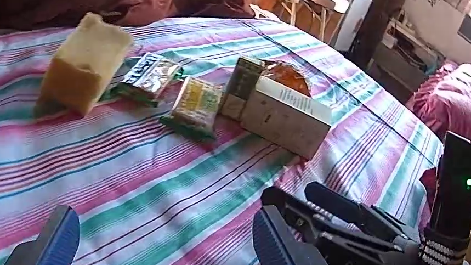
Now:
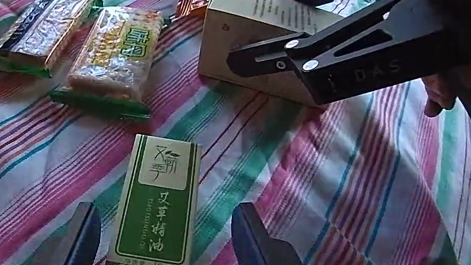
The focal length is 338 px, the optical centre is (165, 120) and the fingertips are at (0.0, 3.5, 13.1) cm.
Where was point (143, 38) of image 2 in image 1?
[213, 99]
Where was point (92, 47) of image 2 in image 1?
[184, 97]
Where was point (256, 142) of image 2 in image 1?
[267, 167]
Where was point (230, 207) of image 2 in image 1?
[250, 193]
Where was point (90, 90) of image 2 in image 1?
[184, 120]
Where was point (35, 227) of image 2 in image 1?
[148, 179]
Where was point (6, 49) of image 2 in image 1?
[130, 83]
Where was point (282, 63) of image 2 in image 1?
[289, 125]
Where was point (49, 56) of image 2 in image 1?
[156, 95]
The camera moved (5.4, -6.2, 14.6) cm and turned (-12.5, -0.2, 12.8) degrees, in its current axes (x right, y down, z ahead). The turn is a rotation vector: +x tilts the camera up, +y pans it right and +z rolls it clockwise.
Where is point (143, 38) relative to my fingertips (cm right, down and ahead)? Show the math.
Match in image 1: (213, 99)
Lens distortion: small
With the camera's turn undone = (213, 99) rotated by (12.5, 0.2, -12.8) degrees = (202, 12)
Parallax in x = 202 - 143 = 59 px
Pixels from centre = 202 - 165 = 37 px
Depth = (focal length * move right - pixels from centre * move ahead) / parallax = (338 * 5.4 - 37 * 14.6) / 59 = (1825.2 - 540.2) / 59 = 1285 / 59 = 21.8 cm
Right of the camera = (x - centre x) * depth / focal length = (143 - 165) * 21.8 / 338 = -1.4 cm
Down from the camera = (y - centre y) * depth / focal length = (38 - 120) * 21.8 / 338 = -5.3 cm
Offset = (right, down, depth) - fingertips = (-1.4, -5.3, 21.8) - (0.0, 3.5, 13.1) = (-1.4, -8.8, 8.7) cm
Is that point where the fingertips would close? no
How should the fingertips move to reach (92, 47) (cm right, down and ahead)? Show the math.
Match in image 1: (184, 97)
Lens distortion: small
With the camera's turn undone = (184, 97) rotated by (12.5, 0.2, -12.8) degrees = (172, 17)
Parallax in x = 172 - 92 = 80 px
Pixels from centre = 172 - 165 = 7 px
Depth = (focal length * move right - pixels from centre * move ahead) / parallax = (338 * 5.4 - 7 * 14.6) / 80 = (1825.2 - 102.2) / 80 = 1723 / 80 = 21.5 cm
Right of the camera: about -4.8 cm
Down from the camera: about -4.8 cm
Offset = (right, down, depth) - fingertips = (-4.8, -4.8, 21.5) - (0.0, 3.5, 13.1) = (-4.8, -8.3, 8.4) cm
Is that point where the fingertips would close? no
